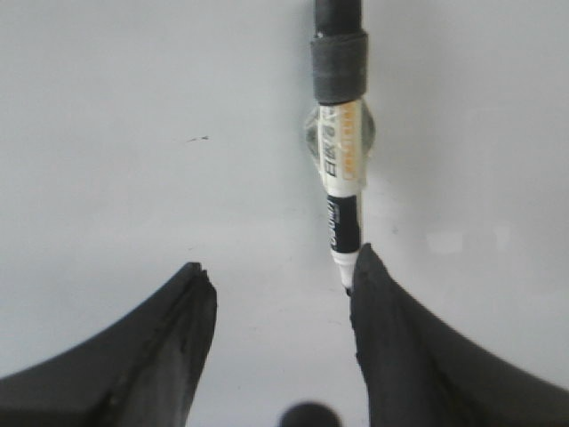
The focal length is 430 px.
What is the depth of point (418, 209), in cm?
21.4
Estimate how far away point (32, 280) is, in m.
0.24
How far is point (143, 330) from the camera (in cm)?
8.3
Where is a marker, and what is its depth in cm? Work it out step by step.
Location: (340, 131)
Edges: (309, 147), (370, 147)
Apparent size = 370 - 309 = 61 px
Actual size ~ 2.5 cm
Depth = focal length * actual size / apparent size = 430 * 2.5 / 61 = 17.6 cm
